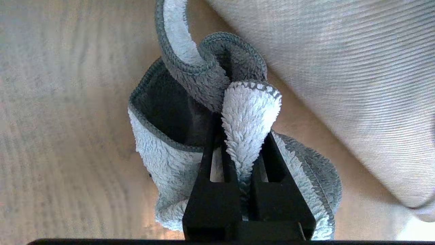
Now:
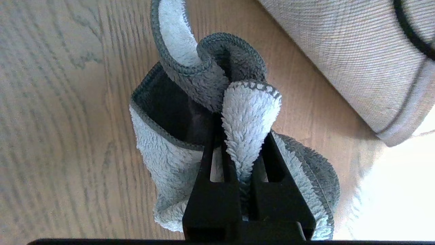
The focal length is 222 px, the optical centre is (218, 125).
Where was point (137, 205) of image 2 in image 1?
out of view
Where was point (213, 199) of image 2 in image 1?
on the gripper
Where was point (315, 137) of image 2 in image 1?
[345, 206]
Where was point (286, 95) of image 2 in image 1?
hidden
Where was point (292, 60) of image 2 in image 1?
[324, 133]
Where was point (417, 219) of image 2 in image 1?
out of view
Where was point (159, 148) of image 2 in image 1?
moved
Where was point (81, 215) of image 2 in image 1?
out of view
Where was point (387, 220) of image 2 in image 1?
out of view
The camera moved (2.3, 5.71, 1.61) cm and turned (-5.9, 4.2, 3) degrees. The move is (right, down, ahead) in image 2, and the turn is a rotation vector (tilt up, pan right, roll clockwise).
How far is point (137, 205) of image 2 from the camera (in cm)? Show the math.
Match in image 1: out of view, so can't triangulate
Estimated depth ≈ 21.8 cm
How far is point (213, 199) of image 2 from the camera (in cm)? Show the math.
Match in image 1: it moves with the camera, so can't triangulate
Estimated depth ≈ 7.7 cm
